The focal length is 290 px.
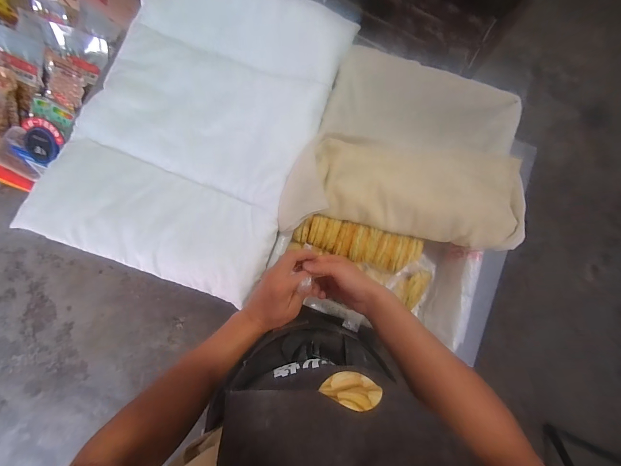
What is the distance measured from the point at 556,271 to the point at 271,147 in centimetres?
158.3

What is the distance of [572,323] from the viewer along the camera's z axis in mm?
1455

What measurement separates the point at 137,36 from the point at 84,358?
1.582 metres

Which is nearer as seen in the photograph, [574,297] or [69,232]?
[69,232]

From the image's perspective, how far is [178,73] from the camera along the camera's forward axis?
631mm

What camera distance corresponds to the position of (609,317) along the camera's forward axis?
1470mm

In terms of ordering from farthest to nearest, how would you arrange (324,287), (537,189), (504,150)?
1. (537,189)
2. (504,150)
3. (324,287)

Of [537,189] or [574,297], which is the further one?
[537,189]

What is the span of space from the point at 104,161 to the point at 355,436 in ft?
2.182

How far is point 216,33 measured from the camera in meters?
0.679

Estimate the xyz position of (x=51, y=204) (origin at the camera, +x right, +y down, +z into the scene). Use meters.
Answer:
(-0.508, -0.056, 0.568)

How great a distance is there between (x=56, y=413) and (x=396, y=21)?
2.403 meters

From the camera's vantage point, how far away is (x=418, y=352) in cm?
42.5

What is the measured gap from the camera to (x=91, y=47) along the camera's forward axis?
2.717 feet

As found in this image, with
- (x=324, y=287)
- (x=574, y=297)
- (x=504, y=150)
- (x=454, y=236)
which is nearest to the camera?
(x=324, y=287)

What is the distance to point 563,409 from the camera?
4.851 ft

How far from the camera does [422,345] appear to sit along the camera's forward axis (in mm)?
427

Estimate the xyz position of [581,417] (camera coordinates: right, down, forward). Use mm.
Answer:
(1378, 938, 1472)

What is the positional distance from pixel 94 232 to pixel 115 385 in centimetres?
136.5

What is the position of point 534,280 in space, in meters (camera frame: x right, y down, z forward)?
(1.104, 0.235, 1.432)

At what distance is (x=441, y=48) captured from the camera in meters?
1.111

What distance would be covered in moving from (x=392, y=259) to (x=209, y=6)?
0.734m

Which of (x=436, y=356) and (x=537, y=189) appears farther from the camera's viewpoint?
(x=537, y=189)
